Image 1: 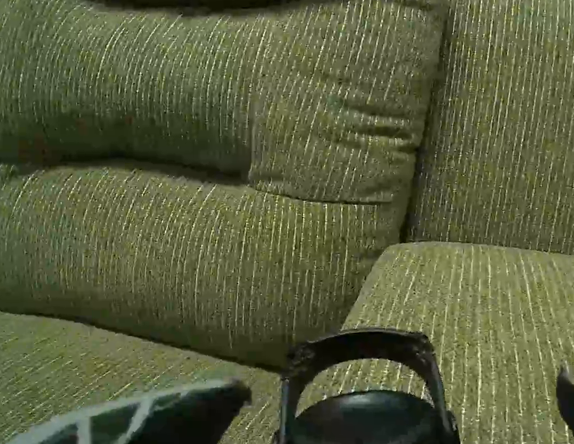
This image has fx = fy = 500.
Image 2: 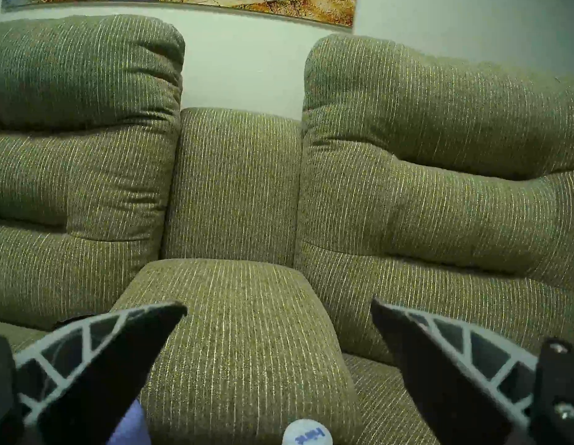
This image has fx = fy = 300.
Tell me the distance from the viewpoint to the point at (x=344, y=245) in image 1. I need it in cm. The point at (x=344, y=245) in image 1 sits about 51.5 centimeters away.
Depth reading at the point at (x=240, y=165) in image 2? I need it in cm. That's 67.5 centimeters.
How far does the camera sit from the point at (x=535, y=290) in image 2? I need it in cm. About 51.3 centimeters.
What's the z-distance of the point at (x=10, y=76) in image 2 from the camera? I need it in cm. Estimated at 46.7 centimeters.
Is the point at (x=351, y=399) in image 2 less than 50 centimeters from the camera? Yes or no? yes
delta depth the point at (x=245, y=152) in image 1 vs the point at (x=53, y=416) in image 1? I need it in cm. Close to 11.7 centimeters.
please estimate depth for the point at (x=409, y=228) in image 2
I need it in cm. 57.8 centimeters.
